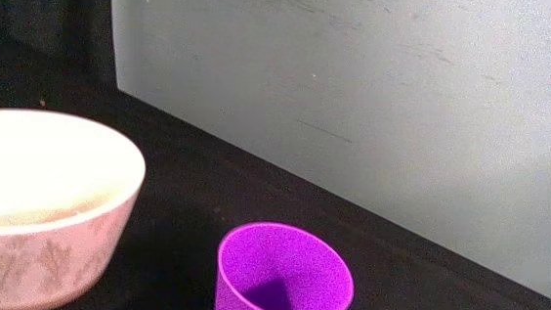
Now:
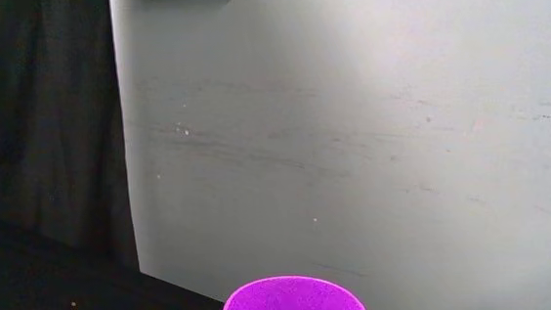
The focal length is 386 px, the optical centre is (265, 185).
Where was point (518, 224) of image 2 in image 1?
[524, 110]
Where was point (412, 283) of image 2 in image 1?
[398, 155]
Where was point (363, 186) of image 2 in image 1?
[374, 44]
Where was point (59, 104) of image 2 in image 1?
out of view
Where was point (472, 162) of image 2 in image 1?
[500, 34]
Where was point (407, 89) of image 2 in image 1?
out of view
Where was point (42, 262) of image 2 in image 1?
[10, 61]
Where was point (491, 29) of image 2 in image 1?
out of view
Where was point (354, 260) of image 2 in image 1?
[344, 124]
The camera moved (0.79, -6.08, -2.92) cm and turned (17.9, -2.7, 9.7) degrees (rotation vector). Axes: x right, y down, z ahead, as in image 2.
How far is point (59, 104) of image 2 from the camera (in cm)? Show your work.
Same point in image 1: out of view, so can't triangulate
Depth by eye ≈ 85.3 cm
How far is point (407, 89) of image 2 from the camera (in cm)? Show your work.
Same point in image 1: out of view, so can't triangulate
Depth by eye ≈ 63.5 cm
